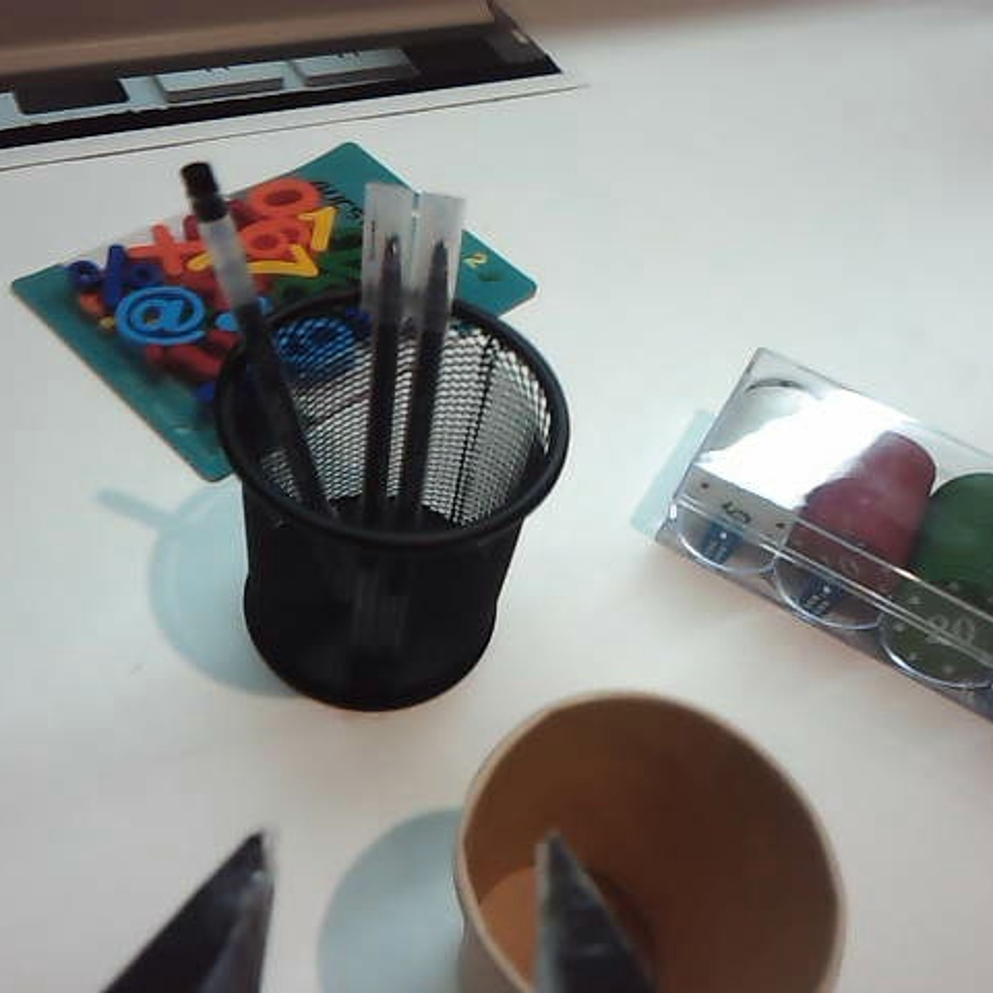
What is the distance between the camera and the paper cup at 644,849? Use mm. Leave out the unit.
241

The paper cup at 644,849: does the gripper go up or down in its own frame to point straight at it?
down

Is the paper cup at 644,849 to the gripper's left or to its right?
right

